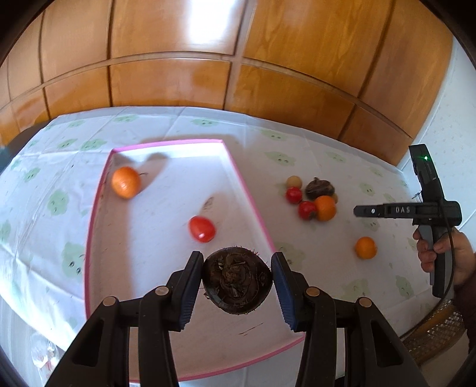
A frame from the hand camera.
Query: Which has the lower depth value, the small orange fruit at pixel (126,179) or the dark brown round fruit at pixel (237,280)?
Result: dark brown round fruit
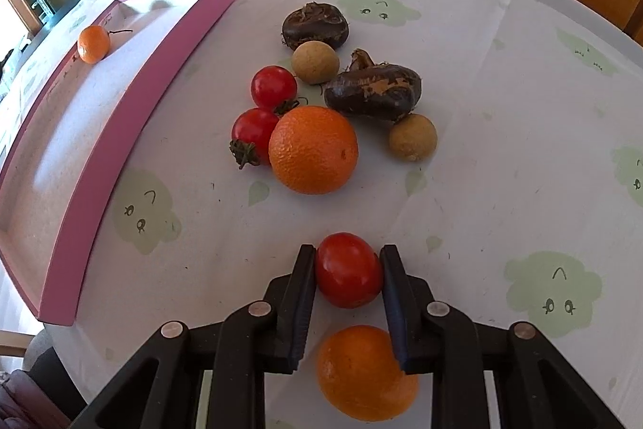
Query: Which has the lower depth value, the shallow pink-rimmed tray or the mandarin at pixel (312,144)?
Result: mandarin
